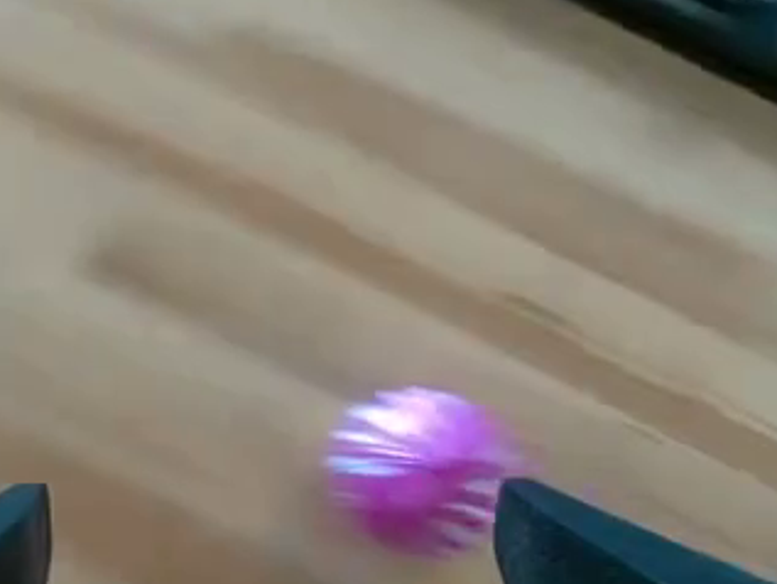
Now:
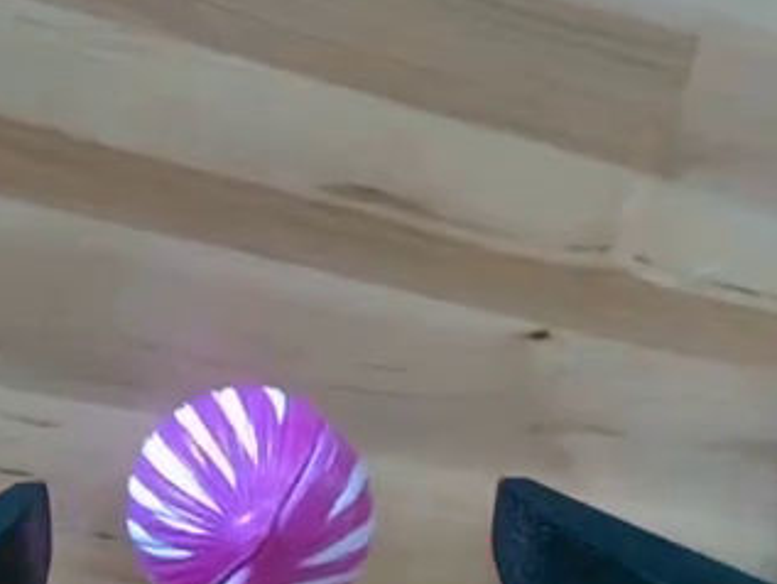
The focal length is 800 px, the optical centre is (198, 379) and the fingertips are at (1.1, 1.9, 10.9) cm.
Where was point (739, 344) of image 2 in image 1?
out of view
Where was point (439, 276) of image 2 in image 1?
[575, 371]
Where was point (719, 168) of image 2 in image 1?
out of view
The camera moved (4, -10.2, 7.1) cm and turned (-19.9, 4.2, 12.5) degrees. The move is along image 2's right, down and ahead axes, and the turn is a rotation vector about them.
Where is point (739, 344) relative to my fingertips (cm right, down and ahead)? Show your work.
Match in image 1: out of view, so can't triangulate
Estimated depth ≈ 22.3 cm
Right of the camera ≈ 15.3 cm
Down from the camera ≈ -1.0 cm
Offset = (right, down, depth) - fingertips = (15.3, -1.0, 22.3) - (1.1, 1.9, 10.9) = (14.2, -2.9, 11.4) cm
Between the fingers? no
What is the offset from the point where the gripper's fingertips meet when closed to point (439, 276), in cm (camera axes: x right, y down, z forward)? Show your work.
Match in image 1: (575, 371)
Lens distortion: small
Without the rotation = (575, 371) rotated by (19.9, -4.2, -12.5) degrees = (491, 5)
Disparity in y = 5 - 276 = -271 px
Pixels from centre = 5 - 379 = -374 px
Depth = (focal length · move down - pixels from centre · move ahead) / disparity = (800 · (-10.2) - (-374) · 7.1) / (-271) = (-8160 - (-2655.4)) / (-271) = -5504.6 / (-271) = 20.3 cm
Right of the camera = (x - centre x) · depth / focal length = (439 - 198) · 20.3 / 800 = 6.1 cm
Down from the camera = (y - centre y) · depth / focal length = (276 - 379) · 20.3 / 800 = -2.6 cm
Offset = (right, down, depth) - fingertips = (6.1, -2.6, 20.3) - (1.1, 1.9, 10.9) = (5.0, -4.5, 9.4) cm
Between the fingers? no
